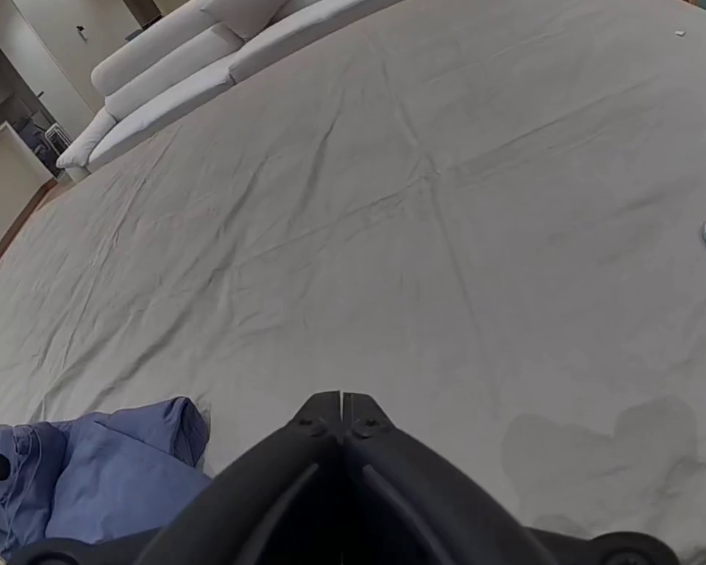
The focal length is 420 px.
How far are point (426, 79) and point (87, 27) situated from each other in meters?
6.202

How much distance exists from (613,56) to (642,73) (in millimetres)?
58

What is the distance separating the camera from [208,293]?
476 millimetres

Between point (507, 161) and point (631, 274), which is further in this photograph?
point (507, 161)

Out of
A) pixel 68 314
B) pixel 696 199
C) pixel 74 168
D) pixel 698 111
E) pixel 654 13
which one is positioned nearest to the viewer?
pixel 696 199

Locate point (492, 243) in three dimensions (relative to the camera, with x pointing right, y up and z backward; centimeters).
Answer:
(12.0, 3.1, -34.6)

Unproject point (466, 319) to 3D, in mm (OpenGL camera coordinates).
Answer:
(88, -30, -317)

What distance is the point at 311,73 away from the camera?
0.810m

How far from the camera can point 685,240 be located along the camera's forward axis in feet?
0.846

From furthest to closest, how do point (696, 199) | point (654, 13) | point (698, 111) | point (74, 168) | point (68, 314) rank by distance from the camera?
1. point (74, 168)
2. point (68, 314)
3. point (654, 13)
4. point (698, 111)
5. point (696, 199)

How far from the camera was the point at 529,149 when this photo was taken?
388 mm

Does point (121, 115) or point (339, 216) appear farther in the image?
point (121, 115)

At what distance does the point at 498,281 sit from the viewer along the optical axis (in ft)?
1.061

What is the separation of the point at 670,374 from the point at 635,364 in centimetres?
2.5

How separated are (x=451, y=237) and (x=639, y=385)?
205mm

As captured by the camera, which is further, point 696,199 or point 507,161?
point 507,161

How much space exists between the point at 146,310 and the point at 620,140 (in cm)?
58.7

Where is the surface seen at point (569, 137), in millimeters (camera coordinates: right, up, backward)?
(222, 139, -371)

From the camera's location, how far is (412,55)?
2.117 ft

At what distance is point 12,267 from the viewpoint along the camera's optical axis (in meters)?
1.030

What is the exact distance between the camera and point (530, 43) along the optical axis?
1.657 feet

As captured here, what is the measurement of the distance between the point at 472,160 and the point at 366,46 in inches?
20.71

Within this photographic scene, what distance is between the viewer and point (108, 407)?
42.5cm
